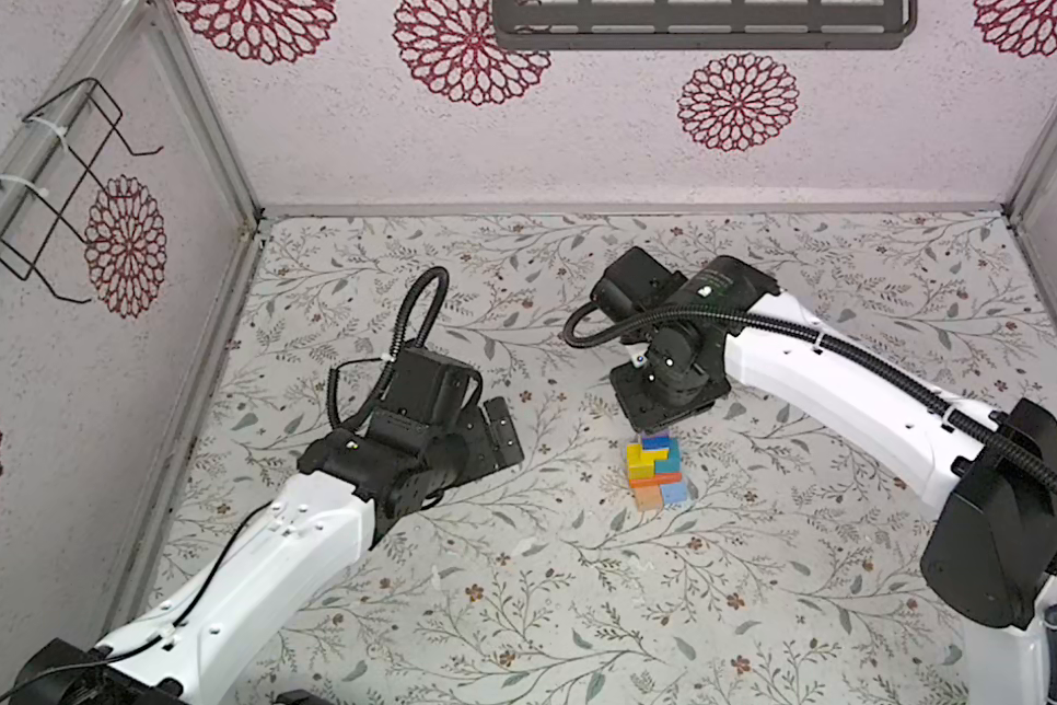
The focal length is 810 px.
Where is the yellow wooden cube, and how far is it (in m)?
(636, 451), 0.897 m
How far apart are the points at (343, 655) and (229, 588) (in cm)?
40.6
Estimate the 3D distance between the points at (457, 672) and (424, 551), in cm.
13.7
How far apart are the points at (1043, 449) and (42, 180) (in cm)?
87.4
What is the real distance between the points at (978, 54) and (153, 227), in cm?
109.8
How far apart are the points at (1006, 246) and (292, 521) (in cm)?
106.6
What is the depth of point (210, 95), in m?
1.108
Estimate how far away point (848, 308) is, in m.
1.130
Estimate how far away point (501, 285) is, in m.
1.154
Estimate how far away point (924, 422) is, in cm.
51.6
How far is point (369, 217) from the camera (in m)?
1.234
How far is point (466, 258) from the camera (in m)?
1.180
